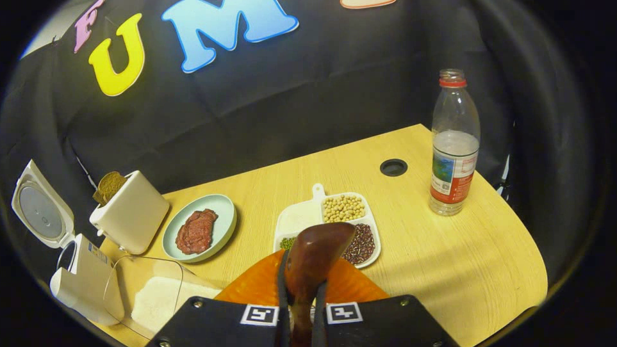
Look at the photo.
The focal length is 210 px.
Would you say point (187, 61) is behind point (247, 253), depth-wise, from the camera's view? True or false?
true
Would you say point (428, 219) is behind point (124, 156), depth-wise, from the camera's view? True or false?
false
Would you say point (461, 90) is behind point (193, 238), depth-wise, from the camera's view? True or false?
false
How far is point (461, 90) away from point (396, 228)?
22.1cm
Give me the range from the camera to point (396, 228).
That's 27.1cm.
